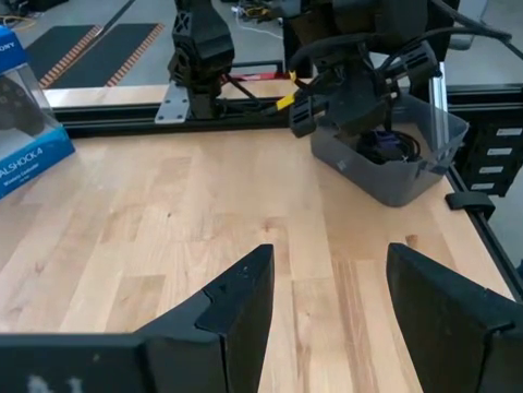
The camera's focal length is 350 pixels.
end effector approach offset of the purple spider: Purple spider not visible.
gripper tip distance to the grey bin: 348mm.
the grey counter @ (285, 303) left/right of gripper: No grey counter in this image.
